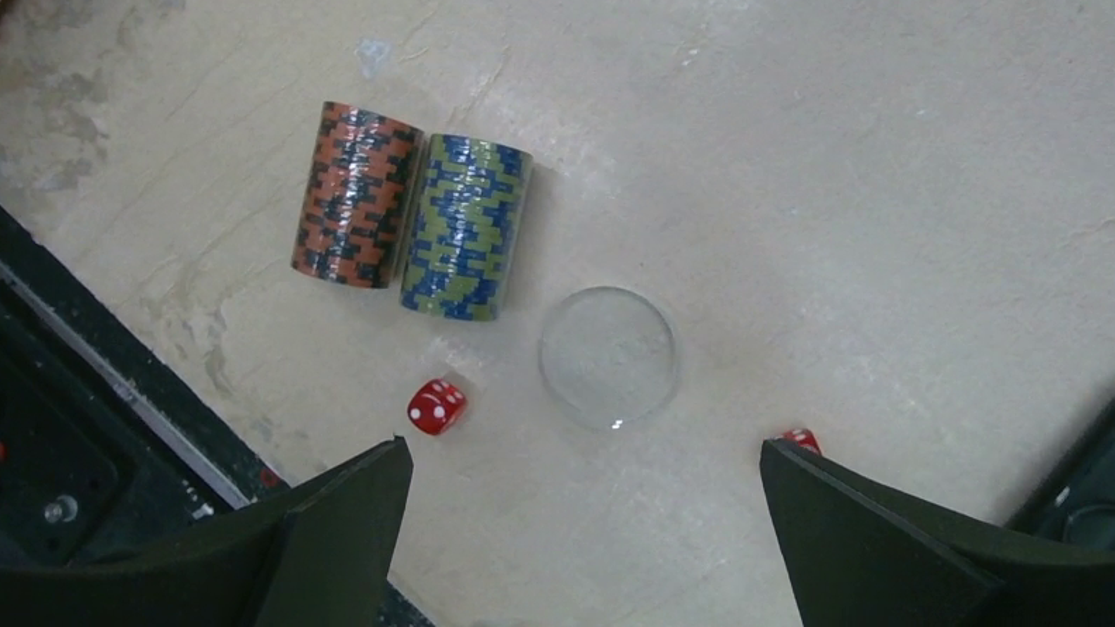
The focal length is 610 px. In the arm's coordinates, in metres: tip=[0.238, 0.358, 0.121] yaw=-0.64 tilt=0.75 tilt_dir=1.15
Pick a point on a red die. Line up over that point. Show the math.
Red die: pixel (437, 405)
Spot straight below the gripper: (637, 384)
Offset right in the picture ≈ -0.081 m
Offset up in the picture ≈ -0.009 m
Picture right, in the arm's axes = (cos(yaw), sin(yaw)) = (cos(-0.64), sin(-0.64)) = (0.802, -0.597)
Picture up, in the arm's axes = (-sin(yaw), cos(yaw)) = (0.597, 0.802)
Move = offset right × picture right + offset up × picture up = -0.081 × (0.802, -0.597) + (-0.009) × (0.597, 0.802) = (-0.070, 0.041) m
New position = tip + move = (0.238, 0.358) + (-0.070, 0.041) = (0.168, 0.399) m
Length of the move = √((-0.070)² + 0.041²) = 0.081 m
Already lined up (within 0.02 m)? 0.081 ≥ 0.02, so no
